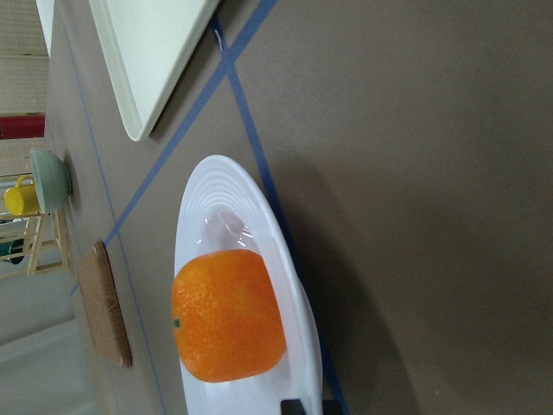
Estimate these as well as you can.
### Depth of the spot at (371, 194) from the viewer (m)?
0.174 meters

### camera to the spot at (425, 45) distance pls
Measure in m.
0.142 meters

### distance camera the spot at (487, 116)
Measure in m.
0.129 meters

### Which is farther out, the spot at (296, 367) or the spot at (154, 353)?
The spot at (154, 353)

